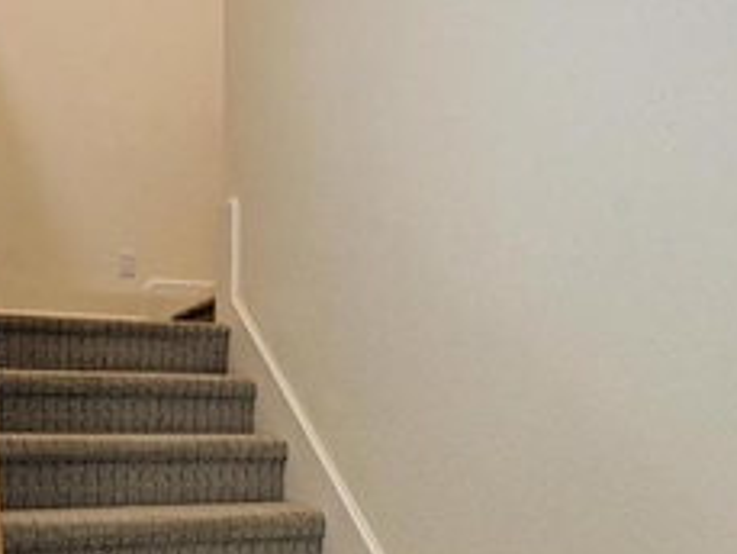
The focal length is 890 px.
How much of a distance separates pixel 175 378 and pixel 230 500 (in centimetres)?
37

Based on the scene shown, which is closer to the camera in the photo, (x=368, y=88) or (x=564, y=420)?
(x=564, y=420)

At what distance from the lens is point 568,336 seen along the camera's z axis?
1369mm

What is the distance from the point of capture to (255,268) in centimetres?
256

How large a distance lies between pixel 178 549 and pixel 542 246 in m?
0.99

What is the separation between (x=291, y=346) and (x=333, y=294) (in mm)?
270

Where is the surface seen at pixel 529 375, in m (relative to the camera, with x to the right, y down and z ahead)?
(0.24, 0.16, 1.43)

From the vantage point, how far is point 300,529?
197 cm

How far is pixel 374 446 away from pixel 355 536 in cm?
20

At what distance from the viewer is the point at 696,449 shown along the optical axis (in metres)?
1.14

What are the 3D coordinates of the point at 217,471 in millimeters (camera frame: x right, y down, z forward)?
(-381, 486, 2137)

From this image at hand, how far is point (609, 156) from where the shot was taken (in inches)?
53.1

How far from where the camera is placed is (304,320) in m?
2.23

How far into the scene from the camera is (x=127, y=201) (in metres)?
3.84

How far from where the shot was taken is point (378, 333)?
1882 millimetres

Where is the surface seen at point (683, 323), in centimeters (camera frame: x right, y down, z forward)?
(39, 7, 119)

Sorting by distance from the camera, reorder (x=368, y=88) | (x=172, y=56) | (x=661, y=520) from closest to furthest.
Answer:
(x=661, y=520)
(x=368, y=88)
(x=172, y=56)

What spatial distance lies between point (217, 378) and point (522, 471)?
1.19 meters

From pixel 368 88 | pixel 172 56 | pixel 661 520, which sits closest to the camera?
pixel 661 520

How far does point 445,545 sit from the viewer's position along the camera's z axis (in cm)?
158

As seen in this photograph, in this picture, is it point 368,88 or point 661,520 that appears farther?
point 368,88

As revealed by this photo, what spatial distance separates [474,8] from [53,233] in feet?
8.27
